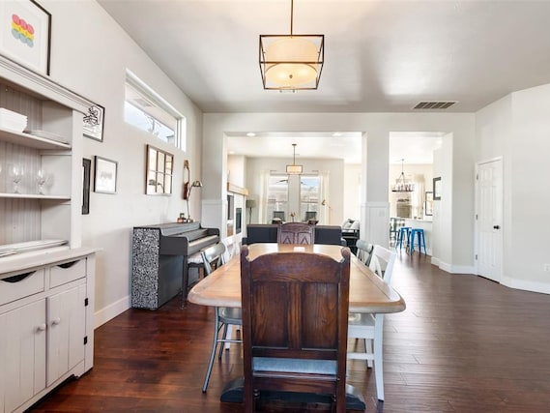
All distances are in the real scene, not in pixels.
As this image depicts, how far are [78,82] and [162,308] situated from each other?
2.40 metres

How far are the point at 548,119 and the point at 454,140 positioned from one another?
139 centimetres

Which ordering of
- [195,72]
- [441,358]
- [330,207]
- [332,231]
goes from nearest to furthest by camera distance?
[441,358] < [195,72] < [332,231] < [330,207]

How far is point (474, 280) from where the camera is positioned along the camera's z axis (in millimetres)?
4904

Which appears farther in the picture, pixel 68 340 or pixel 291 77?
pixel 291 77

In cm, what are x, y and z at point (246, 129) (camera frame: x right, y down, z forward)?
(-56, -151, 567)

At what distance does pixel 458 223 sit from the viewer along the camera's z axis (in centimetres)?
544

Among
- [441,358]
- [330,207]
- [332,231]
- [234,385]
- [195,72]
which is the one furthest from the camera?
[330,207]

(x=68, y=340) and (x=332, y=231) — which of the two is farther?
(x=332, y=231)

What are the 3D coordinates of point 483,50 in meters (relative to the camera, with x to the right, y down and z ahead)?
(2.40, -1.79, 3.34)

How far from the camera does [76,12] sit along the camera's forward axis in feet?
8.02

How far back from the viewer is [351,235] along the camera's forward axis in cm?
630

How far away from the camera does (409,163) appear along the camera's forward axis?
34.3ft

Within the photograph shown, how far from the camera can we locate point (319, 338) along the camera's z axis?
112 centimetres

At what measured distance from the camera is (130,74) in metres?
3.30

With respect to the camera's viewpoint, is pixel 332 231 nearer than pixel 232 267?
No

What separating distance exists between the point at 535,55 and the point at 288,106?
3.37 meters

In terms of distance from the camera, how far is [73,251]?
1.85m

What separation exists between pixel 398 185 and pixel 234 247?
8514mm

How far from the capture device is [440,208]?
19.7ft

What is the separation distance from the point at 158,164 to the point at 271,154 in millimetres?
6111

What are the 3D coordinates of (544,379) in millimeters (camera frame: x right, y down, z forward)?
(1865, 1196, 2000)

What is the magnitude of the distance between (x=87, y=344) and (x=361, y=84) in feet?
14.3
